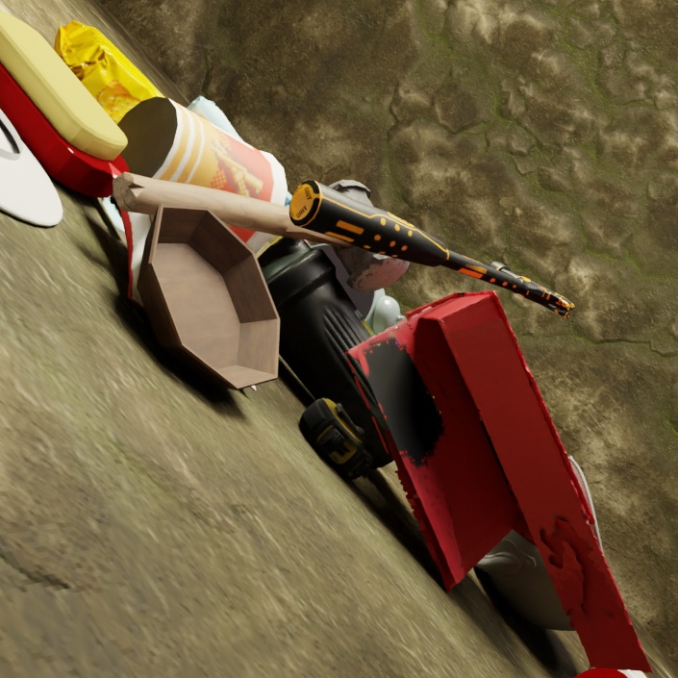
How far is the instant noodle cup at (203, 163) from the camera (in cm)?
77.4
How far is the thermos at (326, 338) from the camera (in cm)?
80.7
